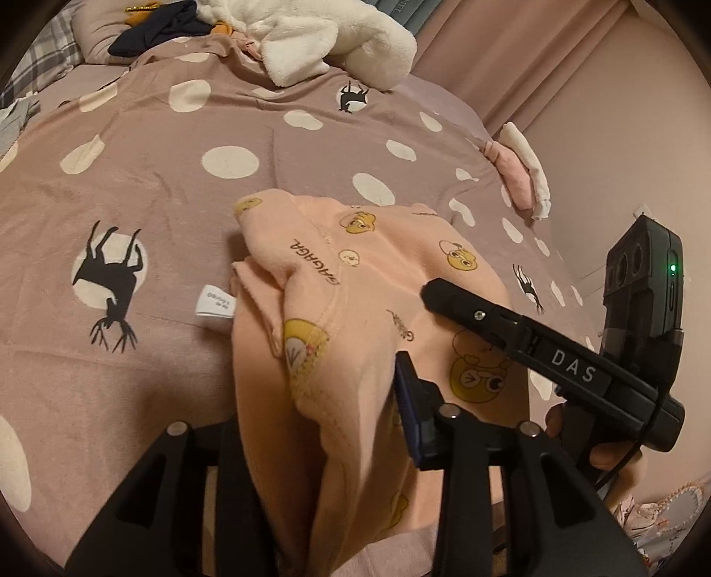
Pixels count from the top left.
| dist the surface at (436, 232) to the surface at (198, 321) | 6 in |
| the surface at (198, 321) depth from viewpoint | 6 in |
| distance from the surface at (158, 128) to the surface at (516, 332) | 16 in |
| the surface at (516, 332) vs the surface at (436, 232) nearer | the surface at (516, 332) |
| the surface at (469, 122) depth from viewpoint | 36 in |
